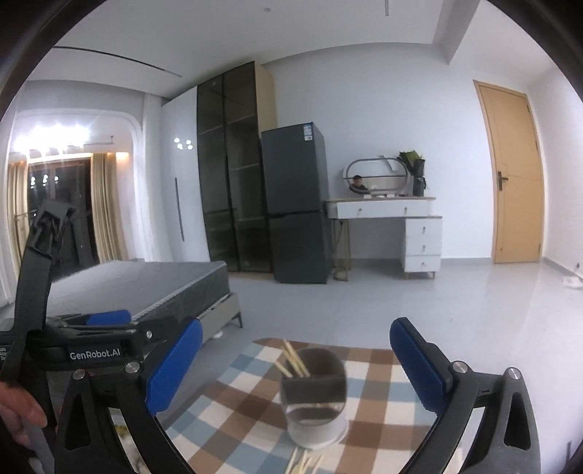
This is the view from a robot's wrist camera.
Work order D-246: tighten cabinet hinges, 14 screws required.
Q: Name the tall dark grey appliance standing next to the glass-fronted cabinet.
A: A refrigerator
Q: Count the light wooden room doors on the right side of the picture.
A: There is one light wooden door.
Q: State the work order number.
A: D-246
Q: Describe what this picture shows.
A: A gripper with blue-lined jaws faces a metal holder with sticks on a checked cloth, in a bright white room with a bed, a fridge, a cabinet and a white desk.
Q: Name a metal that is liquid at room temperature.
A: Mercury is a metal that is liquid at room temperature.
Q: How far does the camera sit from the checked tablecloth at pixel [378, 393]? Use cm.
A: 41
